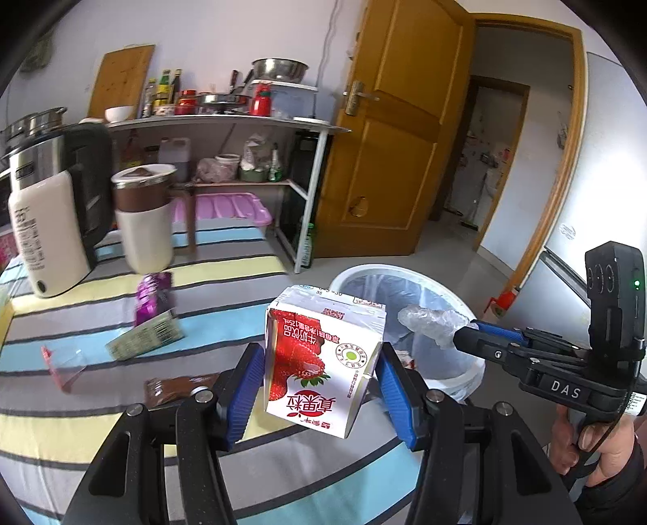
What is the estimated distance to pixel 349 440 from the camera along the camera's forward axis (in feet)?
0.579

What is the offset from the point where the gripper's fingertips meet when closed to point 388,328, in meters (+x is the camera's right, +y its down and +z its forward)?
(0.134, 0.056, 0.343)

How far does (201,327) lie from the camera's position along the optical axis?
23.9 cm

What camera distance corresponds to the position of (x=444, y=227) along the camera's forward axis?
2677 millimetres

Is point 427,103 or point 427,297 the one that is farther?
point 427,103

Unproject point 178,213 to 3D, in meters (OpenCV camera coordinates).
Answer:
(-0.575, -0.278, 0.859)

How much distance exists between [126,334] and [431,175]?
64.56 inches

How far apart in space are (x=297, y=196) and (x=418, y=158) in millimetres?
744

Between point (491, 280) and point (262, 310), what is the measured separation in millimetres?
2202

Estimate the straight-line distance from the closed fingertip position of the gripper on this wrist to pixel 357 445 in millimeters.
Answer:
114

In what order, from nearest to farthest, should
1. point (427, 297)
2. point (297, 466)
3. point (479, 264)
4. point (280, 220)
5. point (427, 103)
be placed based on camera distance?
point (297, 466) → point (427, 297) → point (427, 103) → point (280, 220) → point (479, 264)

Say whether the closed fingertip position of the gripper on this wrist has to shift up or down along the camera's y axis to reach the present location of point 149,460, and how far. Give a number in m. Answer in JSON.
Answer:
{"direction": "down", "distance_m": 0.019}

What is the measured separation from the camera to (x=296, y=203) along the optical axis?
125.5 centimetres

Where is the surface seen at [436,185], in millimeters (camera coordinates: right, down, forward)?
(766, -641, 1428)

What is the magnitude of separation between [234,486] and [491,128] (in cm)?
399.9

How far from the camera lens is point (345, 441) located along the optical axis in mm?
175

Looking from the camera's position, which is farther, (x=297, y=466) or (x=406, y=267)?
(x=406, y=267)

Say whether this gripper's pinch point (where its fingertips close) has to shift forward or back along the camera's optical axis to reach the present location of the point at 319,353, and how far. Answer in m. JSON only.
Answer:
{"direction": "back", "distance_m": 0.026}

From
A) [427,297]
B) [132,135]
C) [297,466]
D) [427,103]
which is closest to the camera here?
[297,466]

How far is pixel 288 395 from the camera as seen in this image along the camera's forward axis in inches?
4.58

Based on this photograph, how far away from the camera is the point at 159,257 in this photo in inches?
11.20

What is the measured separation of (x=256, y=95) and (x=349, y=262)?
104.0 centimetres

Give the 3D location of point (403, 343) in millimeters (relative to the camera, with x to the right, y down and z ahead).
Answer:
(161, 120, 455)

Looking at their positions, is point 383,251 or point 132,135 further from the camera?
point 383,251

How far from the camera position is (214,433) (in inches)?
2.43

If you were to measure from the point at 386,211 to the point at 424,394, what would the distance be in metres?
1.447

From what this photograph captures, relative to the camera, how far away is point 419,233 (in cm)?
166.7
